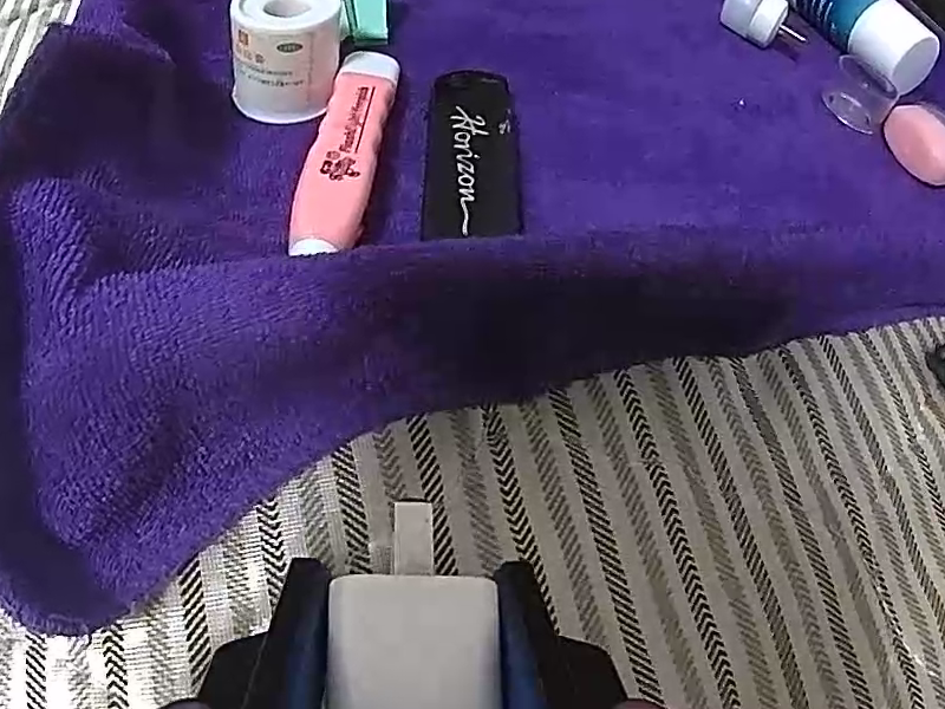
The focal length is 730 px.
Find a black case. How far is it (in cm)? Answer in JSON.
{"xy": [469, 154], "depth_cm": 16.2}
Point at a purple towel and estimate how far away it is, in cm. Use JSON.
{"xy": [599, 278], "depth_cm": 12.5}
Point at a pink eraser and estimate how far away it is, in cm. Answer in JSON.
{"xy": [931, 142], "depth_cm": 19.7}
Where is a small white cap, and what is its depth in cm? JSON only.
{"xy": [758, 12], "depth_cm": 22.3}
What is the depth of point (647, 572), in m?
0.132
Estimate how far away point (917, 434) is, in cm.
15.5
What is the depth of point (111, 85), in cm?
13.6
